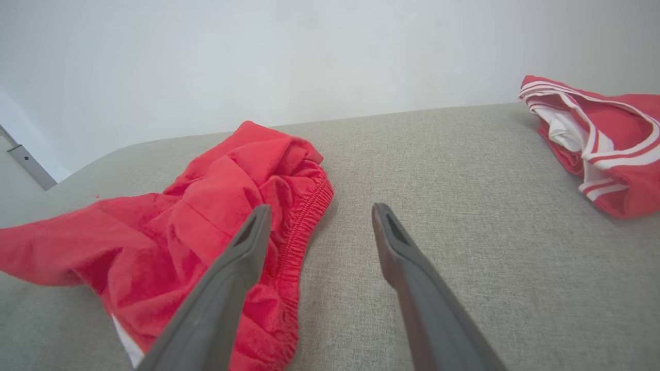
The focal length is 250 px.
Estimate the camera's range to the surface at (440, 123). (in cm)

31.9 centimeters

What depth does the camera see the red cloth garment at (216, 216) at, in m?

0.156 meters

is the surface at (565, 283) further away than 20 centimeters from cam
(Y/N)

N

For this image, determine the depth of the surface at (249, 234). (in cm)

9.4 centimeters

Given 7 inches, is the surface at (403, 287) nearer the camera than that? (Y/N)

Y

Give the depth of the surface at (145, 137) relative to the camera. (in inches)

27.9 inches

